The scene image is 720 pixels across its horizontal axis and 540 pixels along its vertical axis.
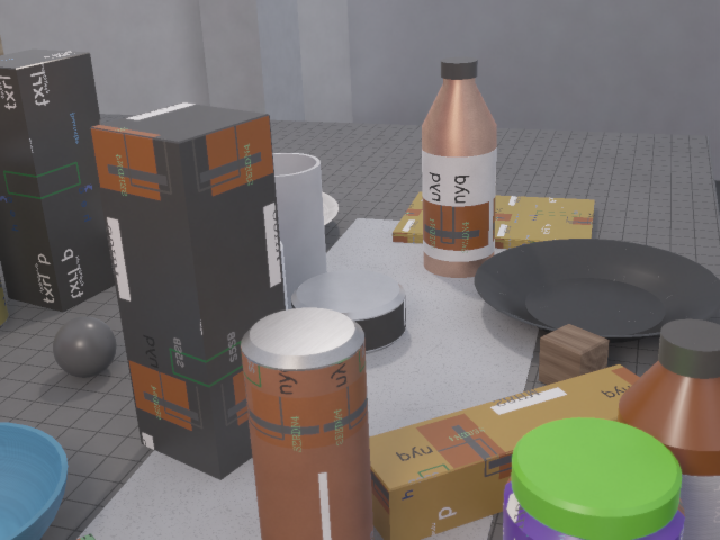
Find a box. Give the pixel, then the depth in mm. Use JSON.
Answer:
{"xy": [191, 269], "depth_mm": 450}

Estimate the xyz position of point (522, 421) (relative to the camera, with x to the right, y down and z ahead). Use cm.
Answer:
(8.8, 8.2, 47.8)

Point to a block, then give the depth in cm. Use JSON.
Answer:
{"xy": [570, 354], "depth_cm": 55.9}

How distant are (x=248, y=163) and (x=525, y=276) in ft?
1.086

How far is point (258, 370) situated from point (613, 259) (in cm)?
46.0

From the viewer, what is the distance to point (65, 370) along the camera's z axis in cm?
60.6

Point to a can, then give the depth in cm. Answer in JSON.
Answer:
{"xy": [359, 303], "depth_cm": 63.1}

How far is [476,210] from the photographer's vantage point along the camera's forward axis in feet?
2.395

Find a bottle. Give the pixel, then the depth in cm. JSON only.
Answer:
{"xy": [458, 174], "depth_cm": 71.6}

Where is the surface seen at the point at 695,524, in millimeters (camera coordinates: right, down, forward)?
(144, 109, 377)

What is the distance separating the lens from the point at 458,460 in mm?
447

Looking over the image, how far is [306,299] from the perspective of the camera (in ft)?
2.099

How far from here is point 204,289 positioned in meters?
0.458

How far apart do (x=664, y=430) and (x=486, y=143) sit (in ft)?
1.260

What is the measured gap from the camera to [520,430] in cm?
47.0

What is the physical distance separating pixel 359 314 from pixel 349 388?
253 mm

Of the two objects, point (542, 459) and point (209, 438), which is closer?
point (542, 459)

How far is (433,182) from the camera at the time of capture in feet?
2.391

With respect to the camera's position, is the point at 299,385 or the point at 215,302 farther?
the point at 215,302

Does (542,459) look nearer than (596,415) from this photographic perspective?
Yes

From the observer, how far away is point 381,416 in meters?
0.556
